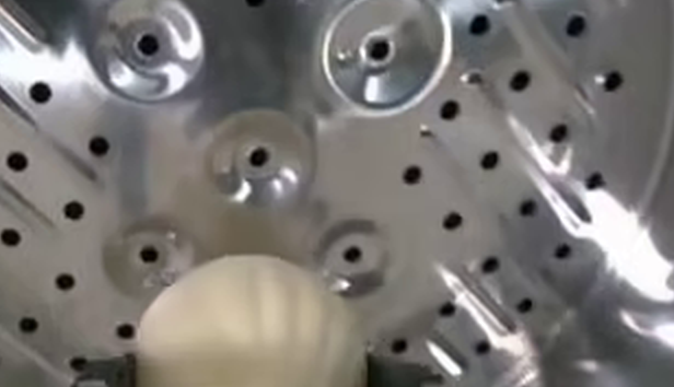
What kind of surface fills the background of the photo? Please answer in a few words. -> Perforated metal
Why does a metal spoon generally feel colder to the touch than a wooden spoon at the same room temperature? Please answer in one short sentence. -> Metal conducts heat away from the skin faster than wood does.
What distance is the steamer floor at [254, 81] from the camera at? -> About 226 mm
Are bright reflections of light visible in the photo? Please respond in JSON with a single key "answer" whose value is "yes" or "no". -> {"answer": "yes"}
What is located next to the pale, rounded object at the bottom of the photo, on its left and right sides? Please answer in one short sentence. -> Dark parts, resembling gripper fingers, are next to the pale, rounded object on both sides.
